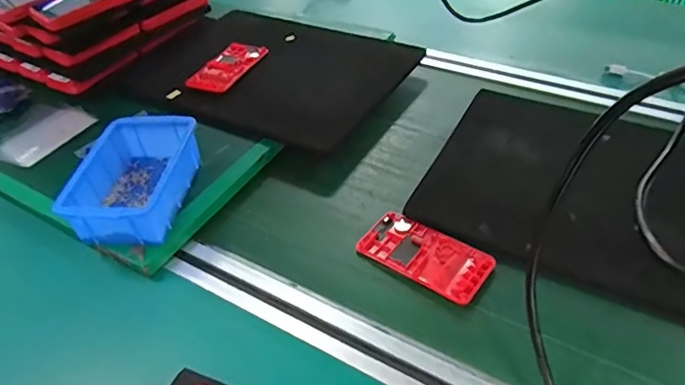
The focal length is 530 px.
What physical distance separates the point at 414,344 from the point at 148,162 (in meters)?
0.36

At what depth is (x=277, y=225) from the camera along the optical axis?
551mm

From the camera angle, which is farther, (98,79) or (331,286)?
(98,79)

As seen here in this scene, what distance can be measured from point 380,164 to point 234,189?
0.17 metres

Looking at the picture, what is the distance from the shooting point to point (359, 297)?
47.9cm

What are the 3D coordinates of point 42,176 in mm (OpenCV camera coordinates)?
(-362, -19, 638)

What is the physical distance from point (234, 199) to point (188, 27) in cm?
37.3

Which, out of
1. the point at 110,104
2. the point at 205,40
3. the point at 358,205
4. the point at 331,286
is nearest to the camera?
the point at 331,286

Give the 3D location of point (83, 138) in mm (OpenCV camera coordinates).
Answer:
(-314, -65, 640)

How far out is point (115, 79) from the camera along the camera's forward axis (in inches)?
29.77

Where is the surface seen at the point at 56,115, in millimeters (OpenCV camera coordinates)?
(-374, -101, 692)

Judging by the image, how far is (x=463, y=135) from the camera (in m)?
0.63

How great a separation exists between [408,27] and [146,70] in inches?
27.27

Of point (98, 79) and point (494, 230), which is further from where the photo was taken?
point (98, 79)

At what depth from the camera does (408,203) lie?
1.785 ft

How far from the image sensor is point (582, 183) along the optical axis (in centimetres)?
56.5

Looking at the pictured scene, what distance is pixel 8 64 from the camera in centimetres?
77.6

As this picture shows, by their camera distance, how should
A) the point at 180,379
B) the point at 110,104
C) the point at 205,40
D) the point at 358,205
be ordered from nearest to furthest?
the point at 180,379
the point at 358,205
the point at 110,104
the point at 205,40

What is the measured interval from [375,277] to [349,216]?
0.267 feet

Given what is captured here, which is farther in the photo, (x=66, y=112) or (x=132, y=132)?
(x=66, y=112)

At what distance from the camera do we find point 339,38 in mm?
768

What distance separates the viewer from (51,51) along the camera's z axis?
70.8 centimetres

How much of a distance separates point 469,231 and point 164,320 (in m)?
0.31
